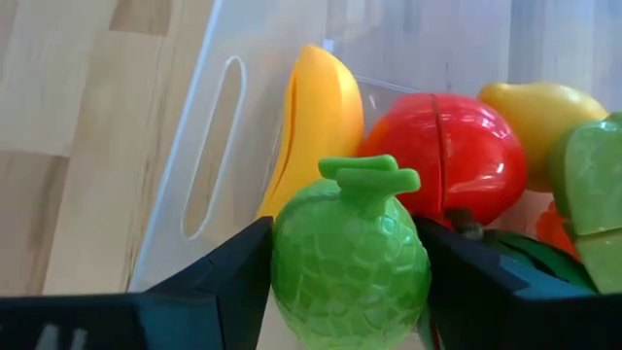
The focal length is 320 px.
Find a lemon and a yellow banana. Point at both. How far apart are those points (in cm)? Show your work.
Lemon: pixel (544, 107), depth ≈ 11.7 cm
Yellow banana: pixel (316, 116), depth ≈ 12.6 cm
Difference across the image ≈ 8.6 cm
Depth difference = 12.6 - 11.7 = 0.9 cm
Total distance = sqrt(difference across the image^2 + depth difference^2) = sqrt(8.6^2 + 0.9^2) = 8.6 cm
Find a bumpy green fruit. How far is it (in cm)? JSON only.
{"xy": [351, 262], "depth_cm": 7.5}
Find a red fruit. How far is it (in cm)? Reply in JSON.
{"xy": [447, 146], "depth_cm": 10.3}
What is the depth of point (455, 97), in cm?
11.4
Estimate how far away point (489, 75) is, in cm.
16.0
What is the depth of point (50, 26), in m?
0.165
